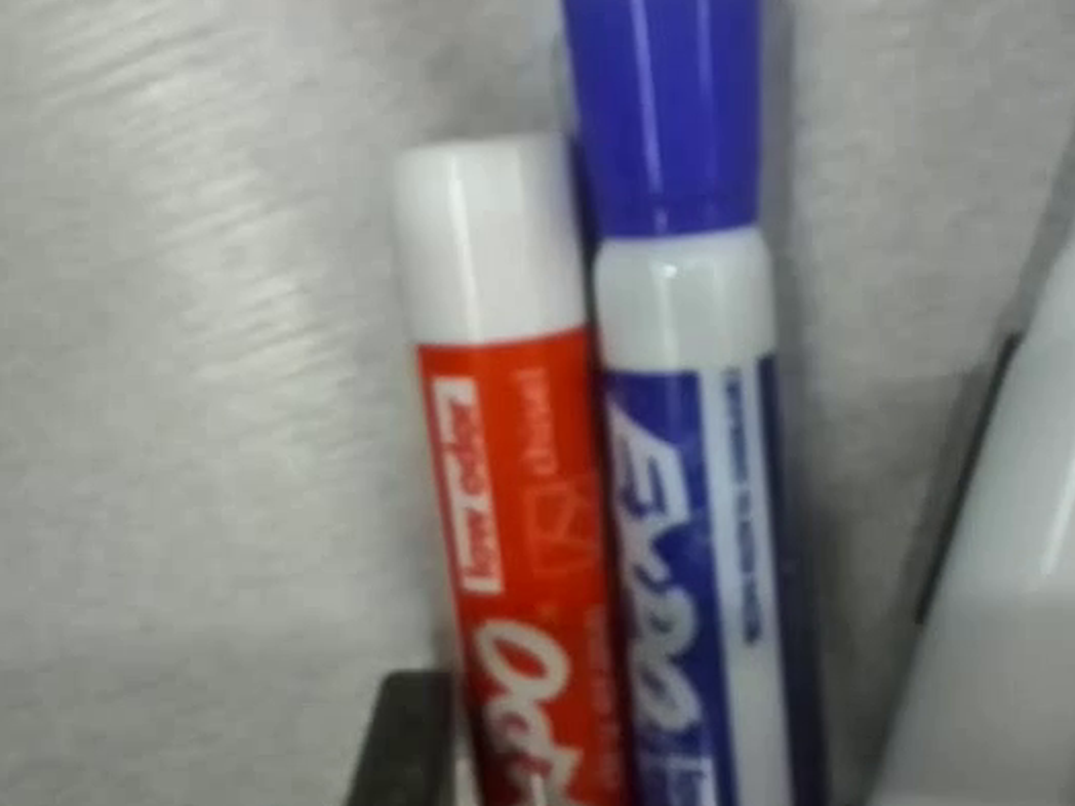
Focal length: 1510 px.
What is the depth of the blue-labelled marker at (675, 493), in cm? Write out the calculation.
Physical span ≈ 1.7 cm
Edge pixels: (611, 498), (782, 485)
Span in the image = √((782 − 611)² + (498 − 485)²) = 171 px
Distance from the camera = focal length × physical span / span in the image = 1510 × 1.7 / 171 = 15.0 cm
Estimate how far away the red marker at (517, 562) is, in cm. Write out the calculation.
Physical span ≈ 1.6 cm
Edge pixels: (445, 571), (608, 552)
Span in the image = √((608 − 445)² + (571 − 552)²) = 164 px
Distance from the camera = focal length × physical span / span in the image = 1510 × 1.6 / 164 = 14.7 cm
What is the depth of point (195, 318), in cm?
16.3
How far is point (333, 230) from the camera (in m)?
0.158
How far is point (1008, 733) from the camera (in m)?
0.142
